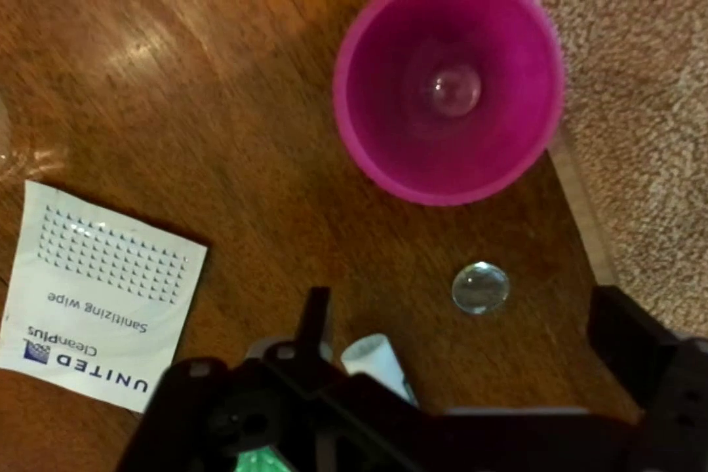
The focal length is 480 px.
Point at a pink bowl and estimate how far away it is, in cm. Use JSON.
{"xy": [432, 193], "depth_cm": 13.7}
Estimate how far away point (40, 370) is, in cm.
19.0
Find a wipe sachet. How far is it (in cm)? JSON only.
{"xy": [100, 295], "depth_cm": 17.9}
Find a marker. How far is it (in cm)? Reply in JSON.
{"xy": [380, 364], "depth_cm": 17.5}
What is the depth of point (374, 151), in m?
0.135
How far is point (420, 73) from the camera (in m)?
0.150
